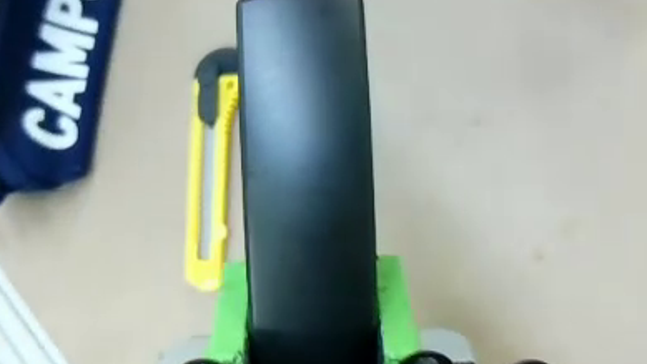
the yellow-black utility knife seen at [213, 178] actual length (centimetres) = 14.6
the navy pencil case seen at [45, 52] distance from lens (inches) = 14.5
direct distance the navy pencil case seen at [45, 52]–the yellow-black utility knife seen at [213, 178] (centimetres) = 13.7
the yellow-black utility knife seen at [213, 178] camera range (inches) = 14.4
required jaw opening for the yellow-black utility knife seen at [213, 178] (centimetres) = 2.6
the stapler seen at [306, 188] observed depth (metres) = 0.123
